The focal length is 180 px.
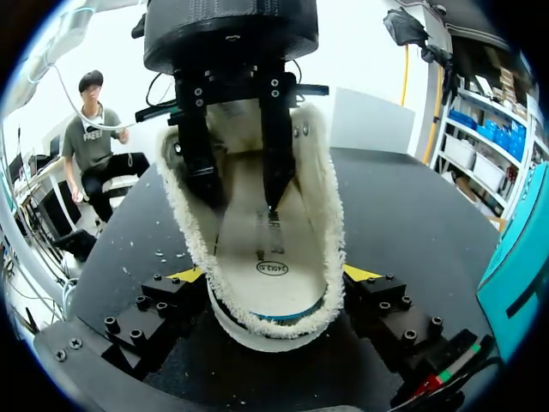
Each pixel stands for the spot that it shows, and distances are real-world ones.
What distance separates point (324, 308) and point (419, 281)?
4.46 inches

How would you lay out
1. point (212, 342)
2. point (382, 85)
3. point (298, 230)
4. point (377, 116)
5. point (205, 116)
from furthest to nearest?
point (382, 85), point (377, 116), point (298, 230), point (205, 116), point (212, 342)

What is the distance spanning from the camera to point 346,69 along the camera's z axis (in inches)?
48.70

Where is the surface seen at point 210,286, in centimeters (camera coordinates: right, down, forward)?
(-3.2, 4.0, 7.7)

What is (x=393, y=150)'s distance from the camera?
42.2 centimetres

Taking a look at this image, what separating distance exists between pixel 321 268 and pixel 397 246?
0.346ft

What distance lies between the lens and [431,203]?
0.704 ft

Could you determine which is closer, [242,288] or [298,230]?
[242,288]

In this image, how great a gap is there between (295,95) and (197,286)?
13.3 cm

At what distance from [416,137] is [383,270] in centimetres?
227.0

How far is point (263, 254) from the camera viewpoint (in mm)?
107

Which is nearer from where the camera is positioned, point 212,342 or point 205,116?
point 212,342

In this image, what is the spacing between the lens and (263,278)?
9.1 centimetres

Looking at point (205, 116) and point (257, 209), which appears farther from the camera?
point (257, 209)

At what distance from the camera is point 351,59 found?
1.176 meters

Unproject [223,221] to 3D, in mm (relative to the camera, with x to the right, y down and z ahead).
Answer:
(-40, 13, 134)

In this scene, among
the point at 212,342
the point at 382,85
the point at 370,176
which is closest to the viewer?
the point at 212,342

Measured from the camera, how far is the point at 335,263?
0.081 m

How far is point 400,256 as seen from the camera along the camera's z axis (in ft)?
0.445

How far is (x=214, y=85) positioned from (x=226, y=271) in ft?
0.365

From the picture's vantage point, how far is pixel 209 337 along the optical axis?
8.2cm

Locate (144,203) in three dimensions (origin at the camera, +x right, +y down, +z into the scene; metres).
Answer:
(-0.165, 0.000, 0.185)

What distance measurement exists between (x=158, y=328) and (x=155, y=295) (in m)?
0.023
